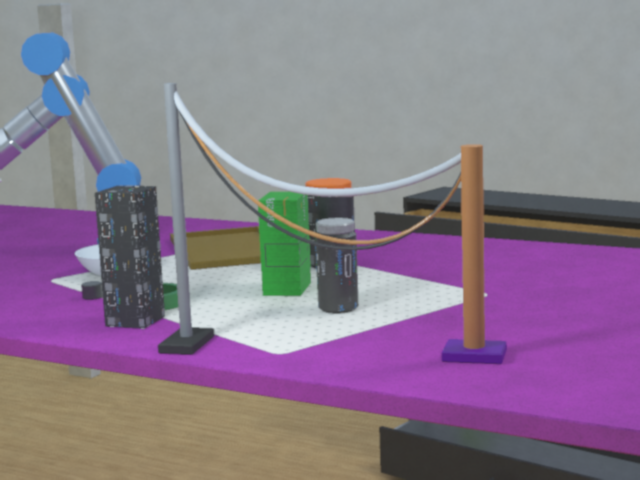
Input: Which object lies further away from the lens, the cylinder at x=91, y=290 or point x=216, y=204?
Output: Point x=216, y=204
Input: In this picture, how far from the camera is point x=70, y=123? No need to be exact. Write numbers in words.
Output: Two hundred nineteen centimetres
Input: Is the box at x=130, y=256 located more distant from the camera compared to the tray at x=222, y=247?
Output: No
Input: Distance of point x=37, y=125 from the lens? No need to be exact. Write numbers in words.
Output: Two hundred nineteen centimetres
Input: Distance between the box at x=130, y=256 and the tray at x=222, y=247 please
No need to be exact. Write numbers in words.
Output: Fifty-eight centimetres
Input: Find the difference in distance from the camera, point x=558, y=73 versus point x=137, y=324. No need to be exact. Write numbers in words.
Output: Three hundred seven centimetres
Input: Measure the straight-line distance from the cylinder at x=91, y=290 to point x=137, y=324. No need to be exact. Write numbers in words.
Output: Twenty-one centimetres
